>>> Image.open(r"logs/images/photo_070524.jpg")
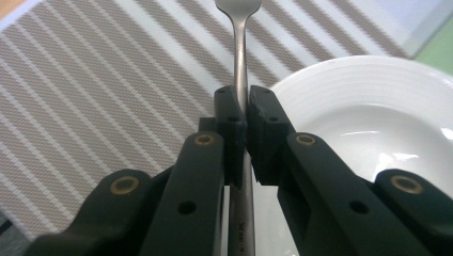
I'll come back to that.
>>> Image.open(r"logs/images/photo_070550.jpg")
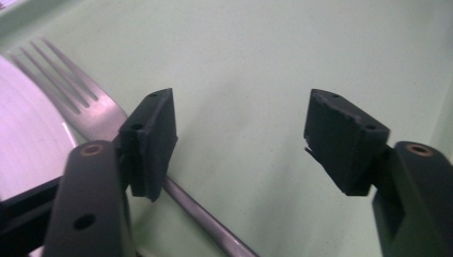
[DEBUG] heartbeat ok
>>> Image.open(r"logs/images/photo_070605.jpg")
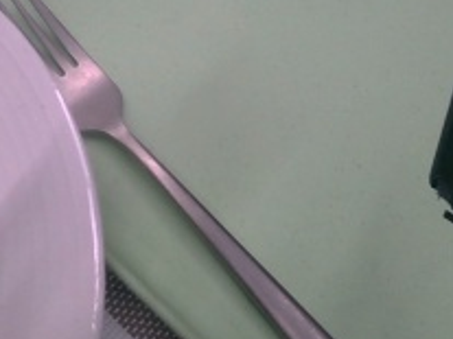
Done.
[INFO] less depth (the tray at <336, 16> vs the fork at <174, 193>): The fork.
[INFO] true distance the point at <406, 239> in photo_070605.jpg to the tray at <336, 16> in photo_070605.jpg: 8.9 cm.
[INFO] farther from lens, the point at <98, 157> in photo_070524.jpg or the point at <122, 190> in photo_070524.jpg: The point at <98, 157> in photo_070524.jpg.
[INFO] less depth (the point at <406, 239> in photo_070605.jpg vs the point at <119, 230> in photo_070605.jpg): The point at <119, 230> in photo_070605.jpg.
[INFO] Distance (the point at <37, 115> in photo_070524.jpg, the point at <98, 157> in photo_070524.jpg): 5.0 cm.
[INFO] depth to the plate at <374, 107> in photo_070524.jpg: 14.9 cm.
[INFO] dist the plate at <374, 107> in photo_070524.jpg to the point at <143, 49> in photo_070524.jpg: 16.2 cm.
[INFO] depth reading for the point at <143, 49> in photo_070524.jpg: 16.7 cm.
